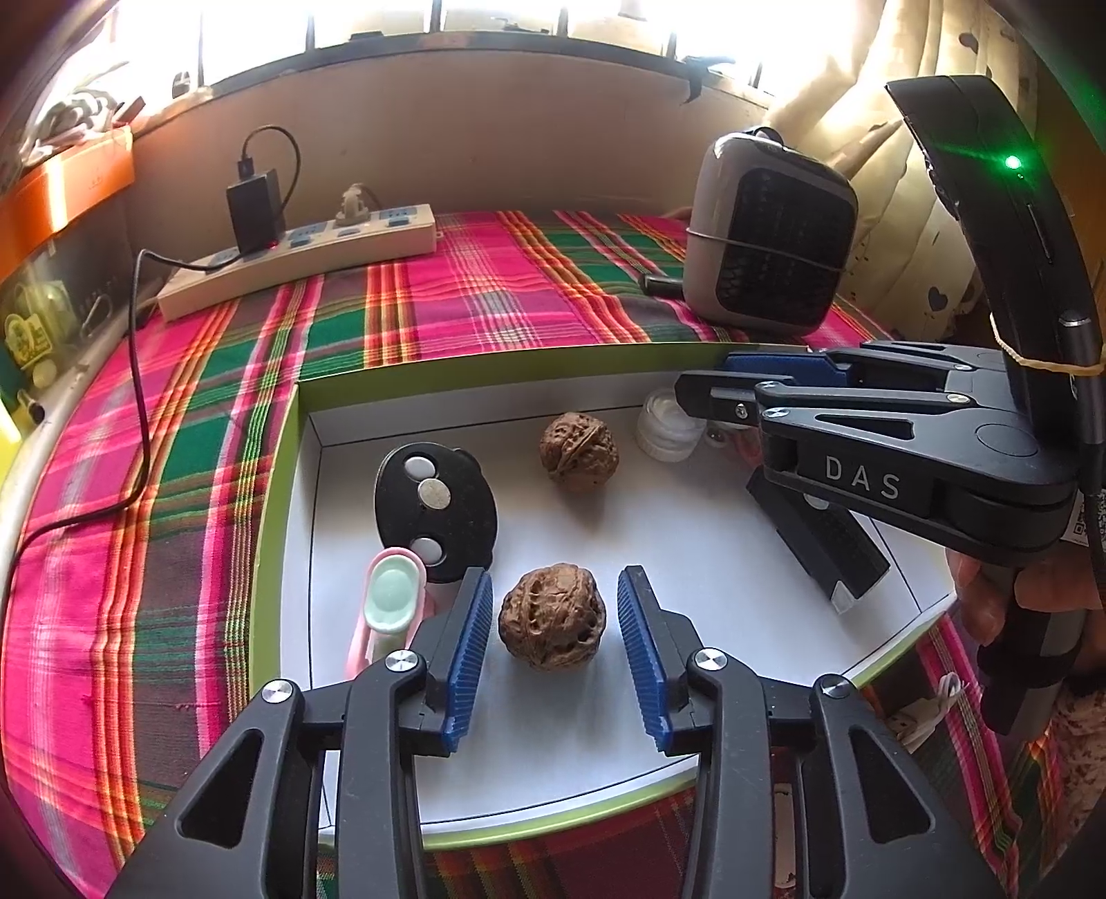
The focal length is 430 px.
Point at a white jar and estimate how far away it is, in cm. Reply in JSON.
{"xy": [668, 426], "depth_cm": 16.0}
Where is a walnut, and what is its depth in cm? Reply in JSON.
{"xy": [551, 616], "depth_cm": 9.8}
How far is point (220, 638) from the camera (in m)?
0.10
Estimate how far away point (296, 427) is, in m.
0.13
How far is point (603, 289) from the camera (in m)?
0.28
